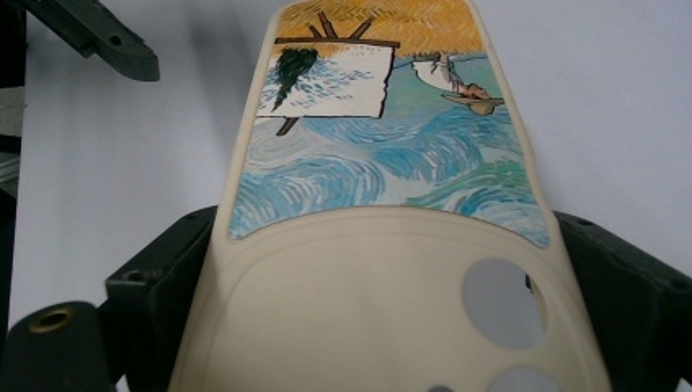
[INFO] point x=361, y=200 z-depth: 7.1 cm
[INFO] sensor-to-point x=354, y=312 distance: 6.2 cm
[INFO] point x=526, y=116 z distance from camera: 18.2 cm
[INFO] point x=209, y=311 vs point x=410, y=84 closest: Point x=209, y=311
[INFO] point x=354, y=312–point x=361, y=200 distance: 2.2 cm
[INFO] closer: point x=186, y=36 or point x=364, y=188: Point x=364, y=188
